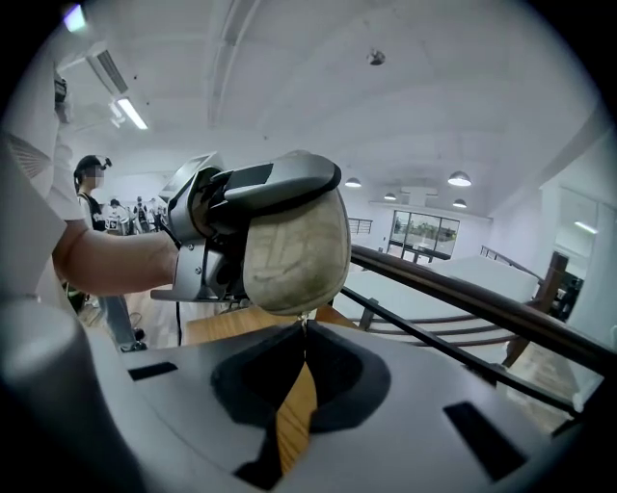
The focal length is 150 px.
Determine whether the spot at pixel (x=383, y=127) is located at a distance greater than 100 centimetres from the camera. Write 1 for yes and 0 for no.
1
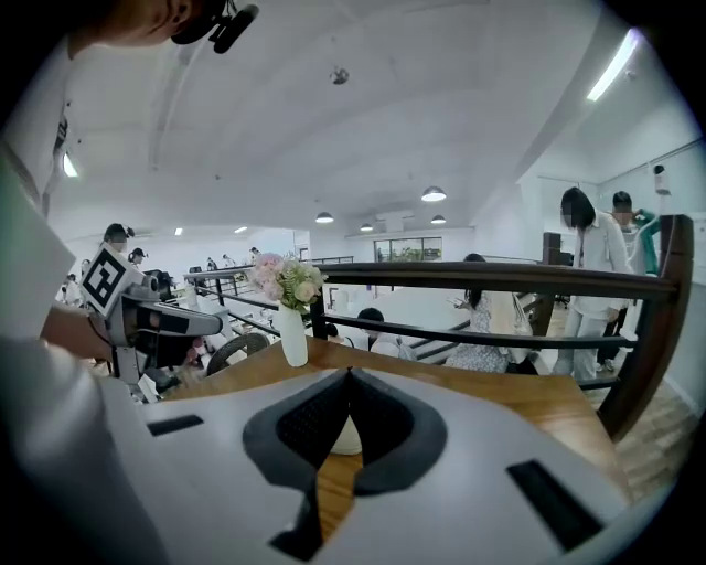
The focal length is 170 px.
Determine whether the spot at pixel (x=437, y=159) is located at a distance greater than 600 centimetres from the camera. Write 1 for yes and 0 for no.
0
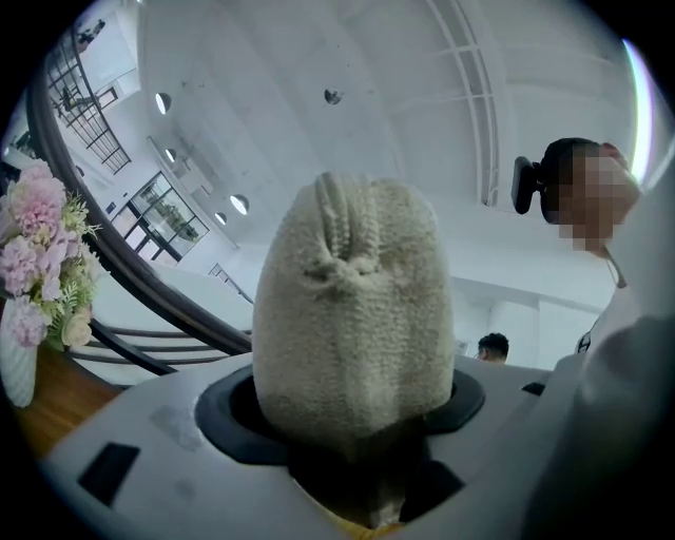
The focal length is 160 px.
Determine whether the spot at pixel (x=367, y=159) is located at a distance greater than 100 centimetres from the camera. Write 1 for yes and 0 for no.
1
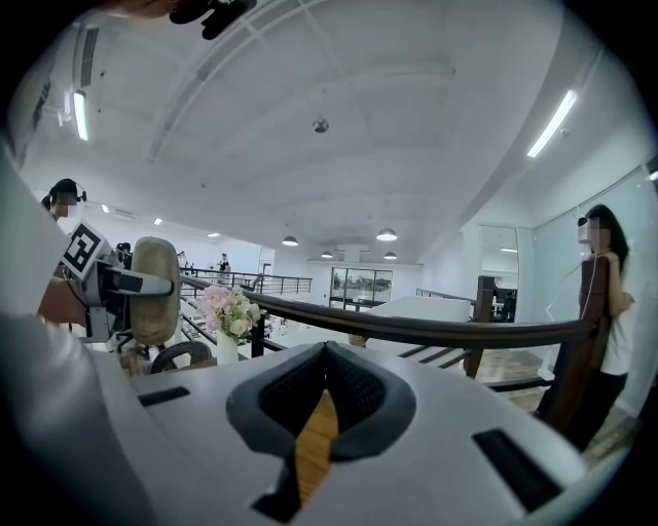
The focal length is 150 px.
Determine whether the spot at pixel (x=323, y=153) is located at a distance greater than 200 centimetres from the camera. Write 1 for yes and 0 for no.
1
